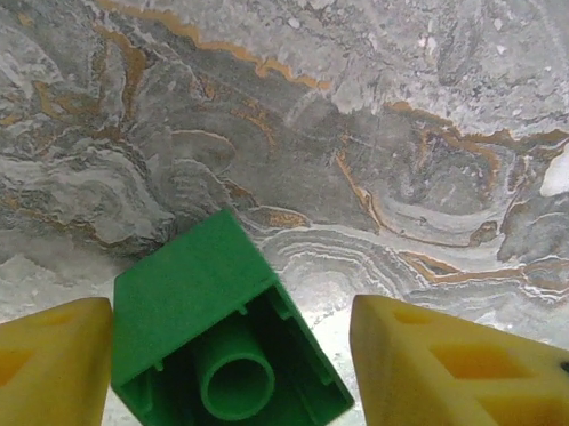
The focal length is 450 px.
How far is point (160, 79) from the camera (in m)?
0.104
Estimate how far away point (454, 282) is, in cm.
13.3
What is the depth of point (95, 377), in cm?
8.2
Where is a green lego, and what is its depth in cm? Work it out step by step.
Position in the image: (216, 348)
Edges: (128, 408), (293, 304)
Apparent size = √((293 − 128)² + (408 − 304)²) = 195 px
Physical size ≈ 3.2 cm
Depth = focal length × physical size / apparent size = 450 × 3.2 / 195 = 7.4 cm
